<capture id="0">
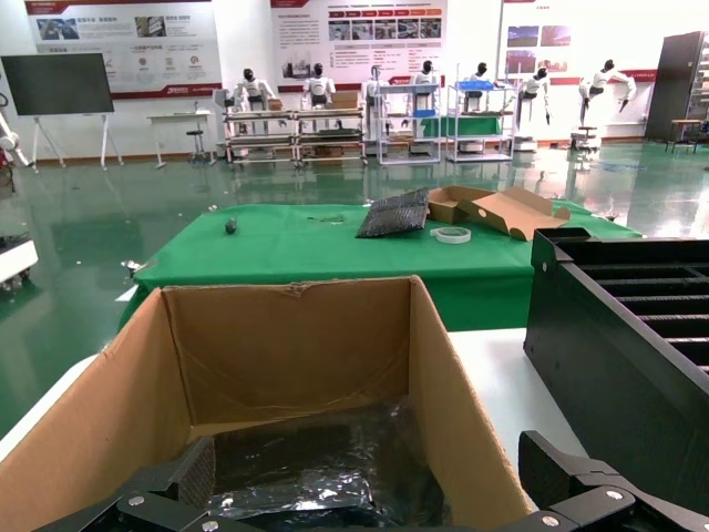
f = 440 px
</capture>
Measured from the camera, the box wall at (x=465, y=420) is 0.8 feet away.
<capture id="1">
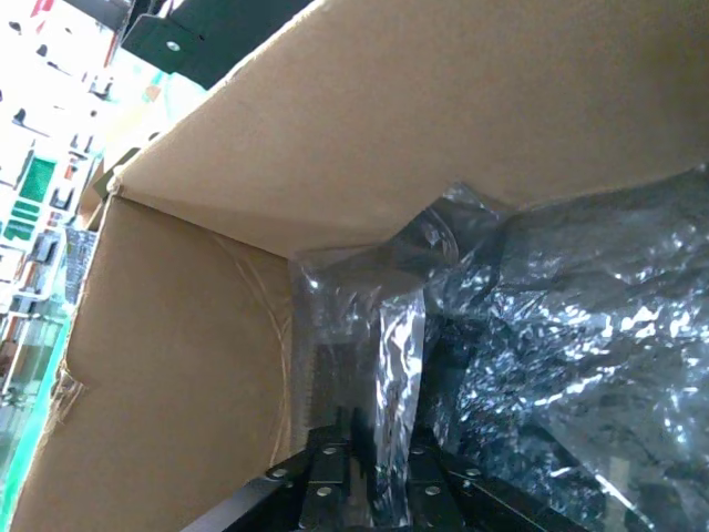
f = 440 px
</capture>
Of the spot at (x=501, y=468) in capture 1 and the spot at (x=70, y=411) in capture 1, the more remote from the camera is the spot at (x=70, y=411) in capture 1.
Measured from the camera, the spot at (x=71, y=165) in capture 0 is 22.3 feet away.
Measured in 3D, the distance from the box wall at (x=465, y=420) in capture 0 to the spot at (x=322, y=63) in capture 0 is 23.6 feet.
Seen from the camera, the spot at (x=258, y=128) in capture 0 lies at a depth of 21.4 feet.
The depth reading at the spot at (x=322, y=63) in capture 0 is 22.0 feet.
